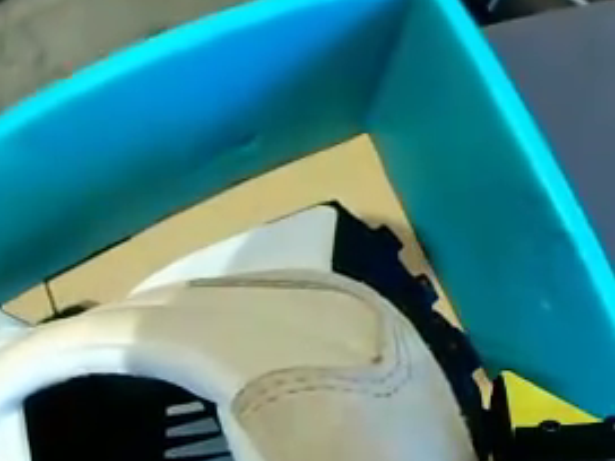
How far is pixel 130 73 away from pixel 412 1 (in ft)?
0.32

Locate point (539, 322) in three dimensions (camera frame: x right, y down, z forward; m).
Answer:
(0.084, 0.035, 0.159)

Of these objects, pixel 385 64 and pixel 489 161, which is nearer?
pixel 489 161

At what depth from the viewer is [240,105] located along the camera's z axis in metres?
0.18

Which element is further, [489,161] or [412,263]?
[412,263]

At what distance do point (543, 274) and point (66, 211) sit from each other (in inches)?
7.58

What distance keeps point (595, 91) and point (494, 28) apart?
0.09 m

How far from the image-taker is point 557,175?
0.12 meters

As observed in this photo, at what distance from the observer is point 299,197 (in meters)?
0.26

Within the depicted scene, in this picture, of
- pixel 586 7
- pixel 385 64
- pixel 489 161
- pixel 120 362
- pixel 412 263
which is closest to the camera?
pixel 120 362

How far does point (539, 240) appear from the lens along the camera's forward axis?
136 mm

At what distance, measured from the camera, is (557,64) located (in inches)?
11.39

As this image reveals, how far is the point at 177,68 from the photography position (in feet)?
0.46

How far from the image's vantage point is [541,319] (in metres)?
0.16

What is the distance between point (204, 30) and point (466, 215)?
0.12 meters

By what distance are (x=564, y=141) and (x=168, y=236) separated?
0.25 meters

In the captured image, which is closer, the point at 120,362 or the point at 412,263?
the point at 120,362

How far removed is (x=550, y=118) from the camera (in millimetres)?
279

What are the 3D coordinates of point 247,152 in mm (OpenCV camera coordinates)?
(-29, -36, 224)

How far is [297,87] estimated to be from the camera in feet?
0.60

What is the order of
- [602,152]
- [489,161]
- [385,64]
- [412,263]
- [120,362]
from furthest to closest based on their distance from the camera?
[602,152]
[412,263]
[385,64]
[489,161]
[120,362]

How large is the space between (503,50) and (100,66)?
265 millimetres

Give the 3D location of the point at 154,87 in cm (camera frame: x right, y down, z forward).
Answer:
(-5.1, -4.3, 14.3)
